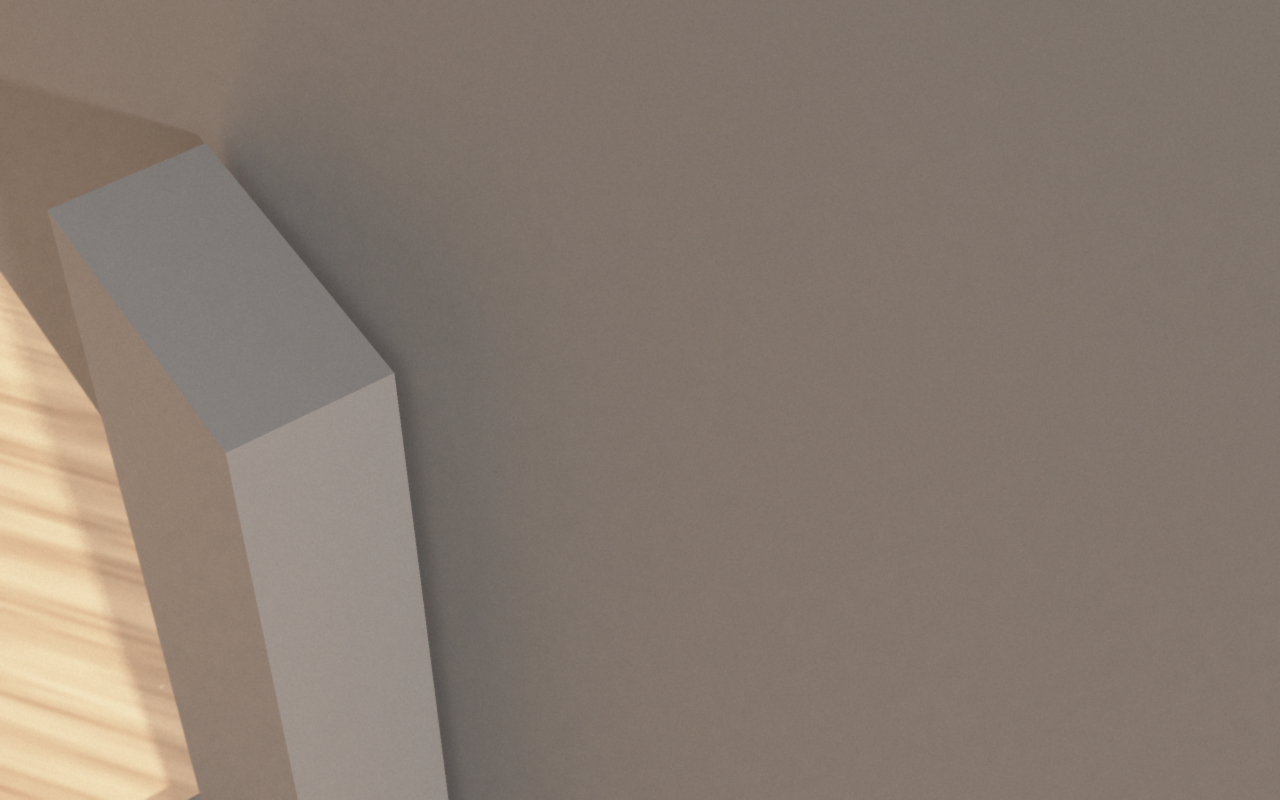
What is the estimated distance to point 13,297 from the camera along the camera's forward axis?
733 millimetres

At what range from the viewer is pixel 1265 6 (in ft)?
0.488

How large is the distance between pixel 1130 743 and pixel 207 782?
27.5cm

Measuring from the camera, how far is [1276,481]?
0.554ft

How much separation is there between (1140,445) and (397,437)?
0.171 metres

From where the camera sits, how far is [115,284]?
1.116 feet

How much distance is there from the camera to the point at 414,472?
0.346m

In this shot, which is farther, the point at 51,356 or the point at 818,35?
the point at 51,356

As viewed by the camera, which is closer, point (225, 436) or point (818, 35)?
point (818, 35)

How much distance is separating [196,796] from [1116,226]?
1.533ft

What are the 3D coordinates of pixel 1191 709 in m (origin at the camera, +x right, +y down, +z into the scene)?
(0.043, 0.024, 0.191)

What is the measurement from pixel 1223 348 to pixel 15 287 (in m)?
0.425

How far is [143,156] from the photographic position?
401 mm

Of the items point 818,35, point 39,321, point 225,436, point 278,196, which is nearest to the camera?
point 818,35

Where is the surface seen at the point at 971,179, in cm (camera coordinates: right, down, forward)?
(2.5, -1.7, 18.6)

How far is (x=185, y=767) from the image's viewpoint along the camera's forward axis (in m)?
0.621

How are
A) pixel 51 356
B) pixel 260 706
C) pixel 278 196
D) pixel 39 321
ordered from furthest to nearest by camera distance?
pixel 51 356 > pixel 39 321 > pixel 260 706 > pixel 278 196

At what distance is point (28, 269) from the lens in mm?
530

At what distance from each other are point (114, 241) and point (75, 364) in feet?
0.627

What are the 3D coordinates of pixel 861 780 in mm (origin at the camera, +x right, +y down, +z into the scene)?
(23, 39, 254)

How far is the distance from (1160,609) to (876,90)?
45 millimetres

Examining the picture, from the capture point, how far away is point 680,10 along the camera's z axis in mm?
215

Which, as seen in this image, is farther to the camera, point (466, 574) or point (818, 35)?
point (466, 574)
